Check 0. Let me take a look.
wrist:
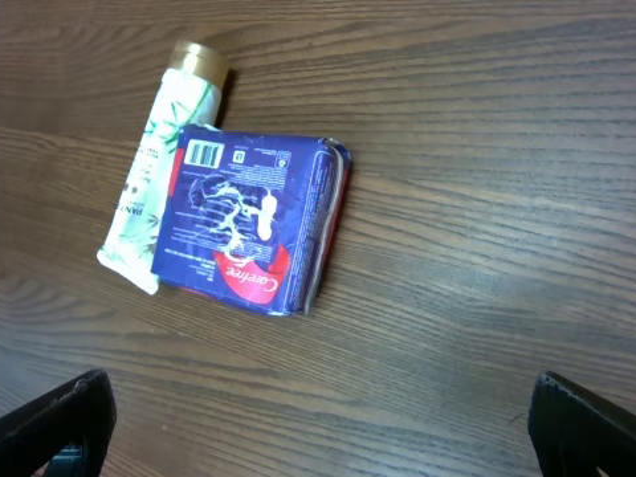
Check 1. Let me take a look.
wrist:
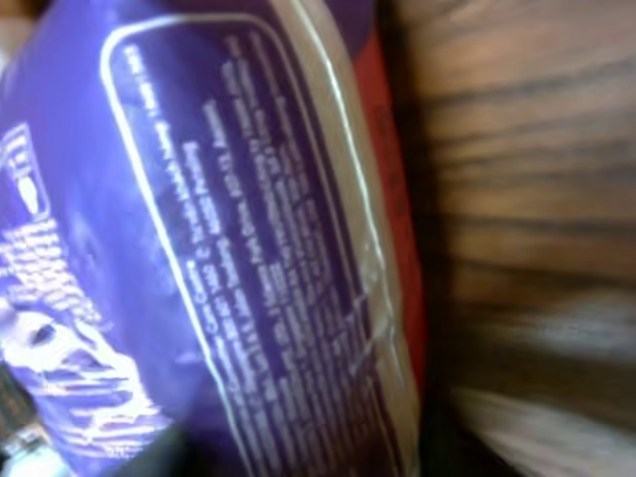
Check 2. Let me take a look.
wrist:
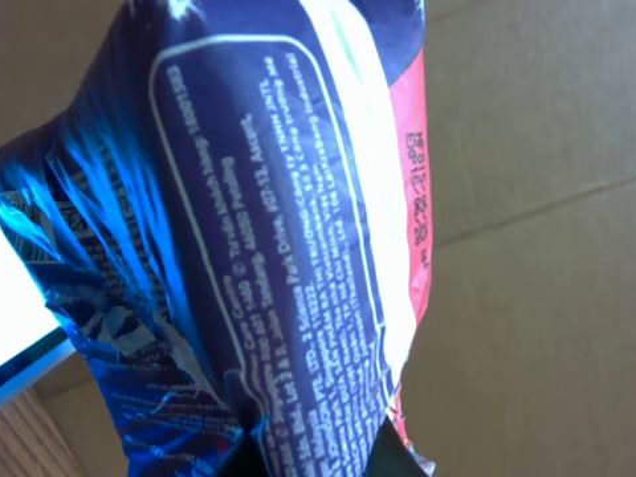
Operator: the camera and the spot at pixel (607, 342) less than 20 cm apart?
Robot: No.
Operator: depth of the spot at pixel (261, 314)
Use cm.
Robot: 5.4
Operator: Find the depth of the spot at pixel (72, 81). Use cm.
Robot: 23.8
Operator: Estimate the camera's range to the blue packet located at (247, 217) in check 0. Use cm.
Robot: 29.2
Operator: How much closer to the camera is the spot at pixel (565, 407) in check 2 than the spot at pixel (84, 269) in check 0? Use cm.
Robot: 14.1
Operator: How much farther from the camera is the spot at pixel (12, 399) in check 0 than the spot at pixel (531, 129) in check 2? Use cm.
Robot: 21.0
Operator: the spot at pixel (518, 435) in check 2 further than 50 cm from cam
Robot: No.
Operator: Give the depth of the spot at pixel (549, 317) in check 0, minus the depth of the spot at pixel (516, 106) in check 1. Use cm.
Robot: 20.0
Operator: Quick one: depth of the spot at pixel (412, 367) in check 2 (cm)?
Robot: 28.2
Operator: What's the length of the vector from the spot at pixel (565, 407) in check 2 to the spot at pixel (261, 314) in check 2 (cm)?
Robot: 31.6
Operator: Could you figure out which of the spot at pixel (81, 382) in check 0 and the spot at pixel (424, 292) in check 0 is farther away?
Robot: spot at pixel (424, 292) in check 0
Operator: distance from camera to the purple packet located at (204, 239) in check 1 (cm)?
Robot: 5.1
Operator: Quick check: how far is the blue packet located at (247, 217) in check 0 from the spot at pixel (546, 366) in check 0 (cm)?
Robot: 21.3
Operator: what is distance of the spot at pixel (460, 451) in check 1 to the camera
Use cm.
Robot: 6.1
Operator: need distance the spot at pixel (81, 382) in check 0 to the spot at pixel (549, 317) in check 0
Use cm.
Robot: 26.5
